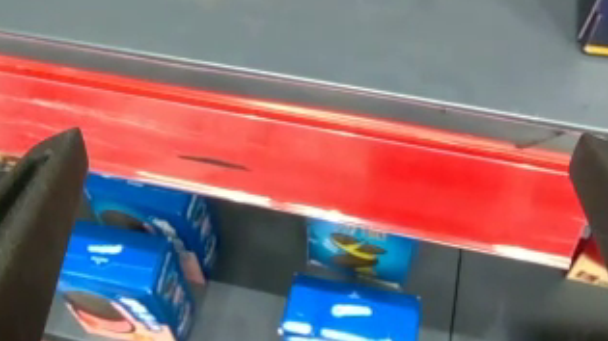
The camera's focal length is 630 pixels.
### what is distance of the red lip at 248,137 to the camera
Roughly 22.6 centimetres from the viewpoint.

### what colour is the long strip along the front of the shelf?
the strip is red.

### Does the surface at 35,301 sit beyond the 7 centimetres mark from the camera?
yes

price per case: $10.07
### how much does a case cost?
a case costs $10.07.

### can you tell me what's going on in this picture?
it's a tilted, slightly blurry view of grey shelving with a bright strip running along the front edge. a few packages with pictures of dark round cookies sit on the level below, and dark gripper fingers poke in from the left and right sides.

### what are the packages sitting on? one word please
shelf

